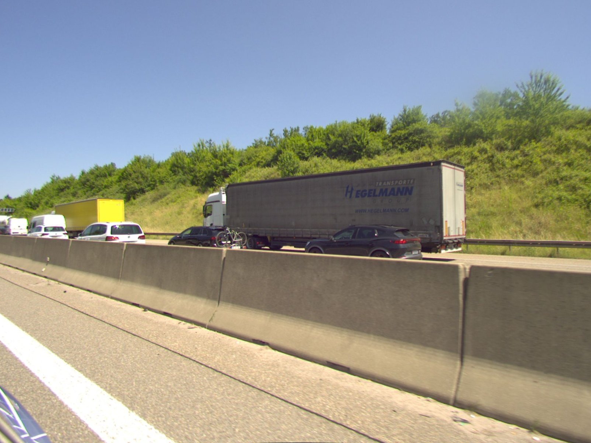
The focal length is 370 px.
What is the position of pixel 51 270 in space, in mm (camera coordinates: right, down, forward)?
(-7158, 1382, 10927)

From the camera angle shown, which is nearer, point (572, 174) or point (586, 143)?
point (572, 174)

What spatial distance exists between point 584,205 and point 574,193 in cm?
108

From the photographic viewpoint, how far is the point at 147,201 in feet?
216

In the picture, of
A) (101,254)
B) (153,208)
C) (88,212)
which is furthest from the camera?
(153,208)

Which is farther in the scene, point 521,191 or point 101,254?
point 521,191

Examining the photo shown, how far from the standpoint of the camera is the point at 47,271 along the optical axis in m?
11.0

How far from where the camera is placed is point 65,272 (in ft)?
33.0

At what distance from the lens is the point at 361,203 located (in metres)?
16.2

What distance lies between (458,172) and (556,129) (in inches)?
813

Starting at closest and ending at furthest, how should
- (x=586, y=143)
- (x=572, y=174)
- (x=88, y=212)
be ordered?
1. (x=572, y=174)
2. (x=586, y=143)
3. (x=88, y=212)

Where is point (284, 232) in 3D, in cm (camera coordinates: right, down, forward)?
(-56, 56, 1946)

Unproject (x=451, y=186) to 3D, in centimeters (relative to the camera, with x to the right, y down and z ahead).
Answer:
(581, -124, 1357)

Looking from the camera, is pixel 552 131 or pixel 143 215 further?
pixel 143 215

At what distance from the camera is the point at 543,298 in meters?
2.79

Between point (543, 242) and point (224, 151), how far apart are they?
4828cm

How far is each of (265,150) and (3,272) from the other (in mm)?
47067

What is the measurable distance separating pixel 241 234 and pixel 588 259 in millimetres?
14966

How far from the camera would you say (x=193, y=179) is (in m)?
64.5

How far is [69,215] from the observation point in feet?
139

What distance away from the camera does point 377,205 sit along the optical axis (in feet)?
51.4

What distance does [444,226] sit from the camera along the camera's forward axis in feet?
45.0

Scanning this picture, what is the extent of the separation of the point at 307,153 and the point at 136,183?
135 feet
